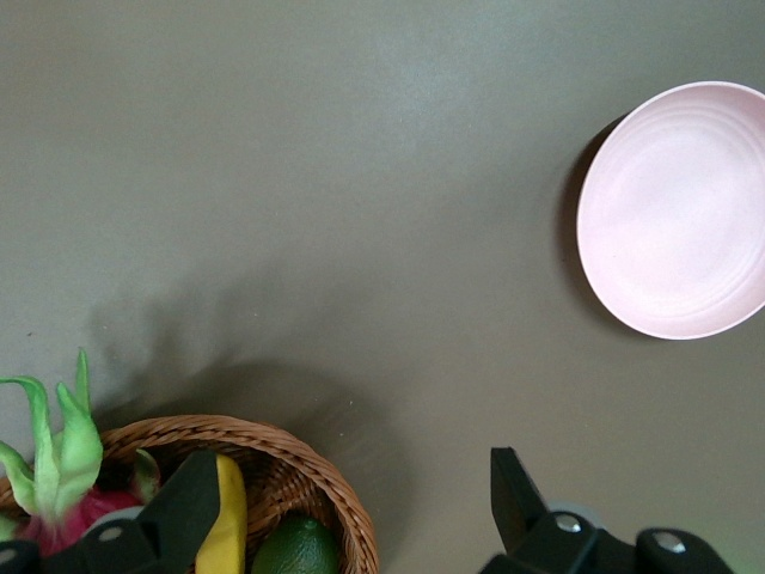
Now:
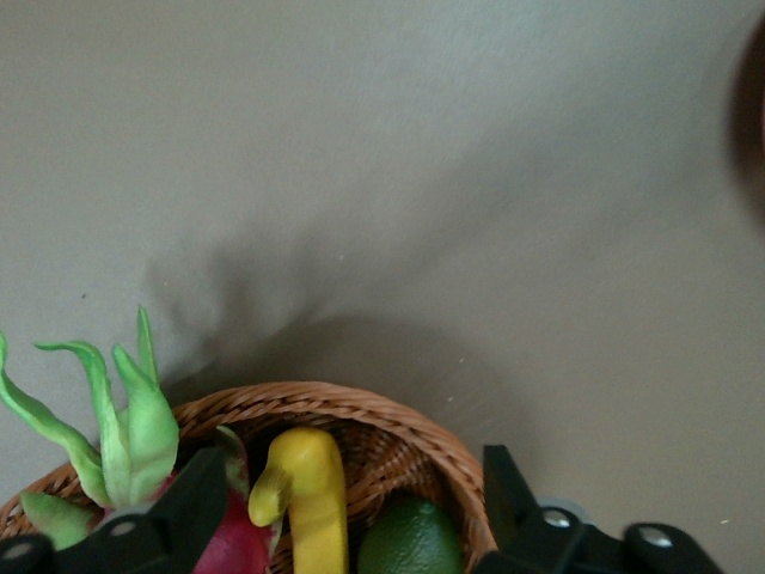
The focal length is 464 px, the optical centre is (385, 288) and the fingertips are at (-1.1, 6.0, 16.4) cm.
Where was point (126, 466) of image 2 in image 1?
[55, 480]
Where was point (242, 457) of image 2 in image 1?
[156, 476]
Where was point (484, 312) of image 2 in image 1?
[371, 365]
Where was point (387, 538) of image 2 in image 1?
[275, 549]
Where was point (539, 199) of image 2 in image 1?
[416, 278]
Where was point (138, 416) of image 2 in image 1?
[70, 438]
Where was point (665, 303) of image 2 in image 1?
[512, 362]
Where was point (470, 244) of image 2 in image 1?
[361, 310]
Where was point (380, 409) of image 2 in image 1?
[274, 440]
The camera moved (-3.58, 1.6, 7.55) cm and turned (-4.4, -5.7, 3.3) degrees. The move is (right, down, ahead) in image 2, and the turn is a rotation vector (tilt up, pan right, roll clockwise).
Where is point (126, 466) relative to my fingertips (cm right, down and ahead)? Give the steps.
Same point in image 1: (55, 480)
Lens distortion: small
Corrected for the turn = (55, 480) rotated by (4.4, 5.7, -3.3) degrees = (137, 445)
Shift in y = 445 − 466 = -21 px
Pixels from centre = 445 − 288 = 157 px
Depth = (focal length × move down − pixels from centre × move ahead) / shift = (464 × 1.6 − 157 × 7.55) / (-21) = (742.4 − 1185.35) / (-21) = -442.95 / (-21) = 21.1 cm
Right of the camera ≈ -11.9 cm
Down from the camera ≈ 8.2 cm
From the fingertips = (right, down, depth) − fingertips = (-11.9, 8.2, 21.1) − (-1.1, 6.0, 16.4) = (-10.8, 2.2, 4.7) cm
Between the fingers? no
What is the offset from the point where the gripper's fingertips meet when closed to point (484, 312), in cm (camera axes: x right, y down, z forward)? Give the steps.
Same point in image 1: (371, 365)
Lens distortion: small
Corrected for the turn = (371, 365) rotated by (4.4, 5.7, -3.3) degrees = (421, 328)
Shift in x = 421 − 484 = -63 px
Pixels from centre = 421 − 385 = 36 px
Depth = (focal length × move right − pixels from centre × move ahead) / shift = (464 × (-3.58) − 36 × 7.55) / (-63) = (-1661.12 − 271.8) / (-63) = -1932.92 / (-63) = 30.7 cm
Right of the camera = (x − centre x) × depth / focal length = (484 − 385) × 30.7 / 464 = 6.6 cm
Down from the camera = (y − centre y) × depth / focal length = (312 − 288) × 30.7 / 464 = 1.6 cm
From the fingertips = (right, down, depth) − fingertips = (6.6, 1.6, 30.7) − (-1.1, 6.0, 16.4) = (7.7, -4.4, 14.3) cm
Between the fingers? no
